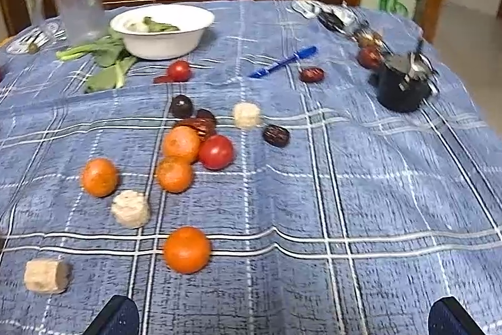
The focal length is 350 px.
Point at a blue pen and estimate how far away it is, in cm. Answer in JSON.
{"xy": [283, 62], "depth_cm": 44.7}
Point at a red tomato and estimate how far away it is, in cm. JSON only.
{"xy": [216, 151], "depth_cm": 29.9}
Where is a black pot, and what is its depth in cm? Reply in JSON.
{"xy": [402, 83], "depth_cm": 34.2}
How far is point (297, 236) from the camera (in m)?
0.27
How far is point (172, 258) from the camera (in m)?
0.23
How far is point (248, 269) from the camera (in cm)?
24.5
